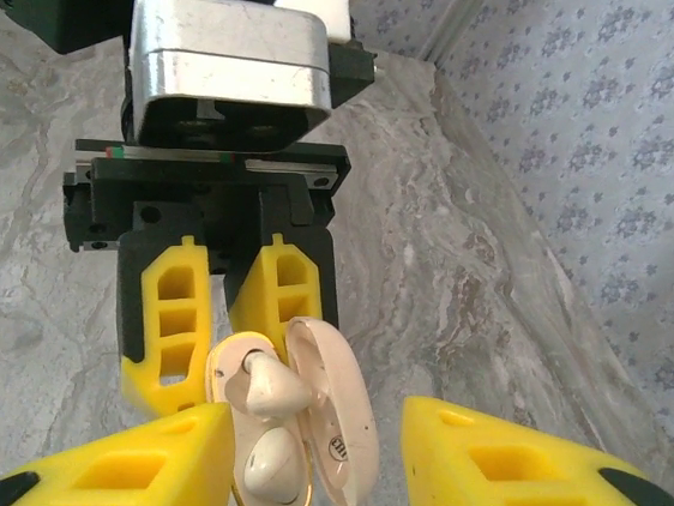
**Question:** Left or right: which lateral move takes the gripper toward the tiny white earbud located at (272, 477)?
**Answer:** left

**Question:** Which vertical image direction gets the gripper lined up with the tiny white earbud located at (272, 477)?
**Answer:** down

